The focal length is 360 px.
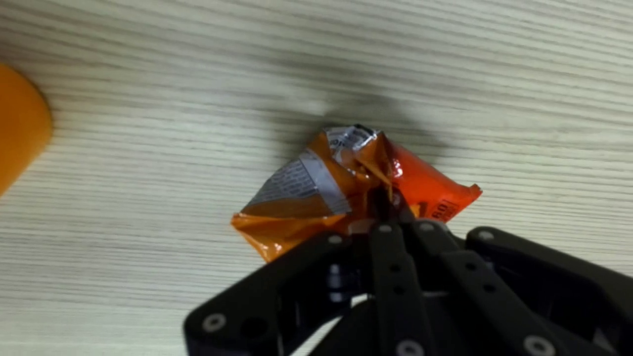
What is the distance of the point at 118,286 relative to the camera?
0.244 metres

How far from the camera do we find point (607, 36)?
185 mm

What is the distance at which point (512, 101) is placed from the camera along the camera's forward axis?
199 mm

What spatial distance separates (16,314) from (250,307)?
0.256 metres

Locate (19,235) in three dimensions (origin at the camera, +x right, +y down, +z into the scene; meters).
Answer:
(-0.181, 0.035, 0.219)

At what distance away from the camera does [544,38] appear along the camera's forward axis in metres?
0.183

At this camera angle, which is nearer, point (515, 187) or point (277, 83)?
point (277, 83)

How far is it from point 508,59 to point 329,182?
0.116 m

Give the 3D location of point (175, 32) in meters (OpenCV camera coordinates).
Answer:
(-0.067, -0.068, 0.170)

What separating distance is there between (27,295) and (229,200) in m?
0.158

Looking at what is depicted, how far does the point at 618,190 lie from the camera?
23.4 cm

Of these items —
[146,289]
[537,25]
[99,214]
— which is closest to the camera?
[537,25]

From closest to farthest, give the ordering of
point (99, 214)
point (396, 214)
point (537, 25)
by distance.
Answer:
point (396, 214) → point (537, 25) → point (99, 214)

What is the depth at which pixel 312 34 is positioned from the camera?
0.572ft

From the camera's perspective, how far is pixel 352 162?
0.160 metres

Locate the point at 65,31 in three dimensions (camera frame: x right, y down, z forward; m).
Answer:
(-0.117, -0.067, 0.167)

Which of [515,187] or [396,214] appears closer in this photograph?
[396,214]

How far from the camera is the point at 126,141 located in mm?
195

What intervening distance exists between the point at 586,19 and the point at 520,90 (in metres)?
0.043

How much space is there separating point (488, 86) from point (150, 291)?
9.75 inches

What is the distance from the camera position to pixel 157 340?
27.1cm

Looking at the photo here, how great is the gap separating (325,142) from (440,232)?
0.228 feet

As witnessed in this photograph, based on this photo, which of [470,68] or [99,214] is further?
[99,214]
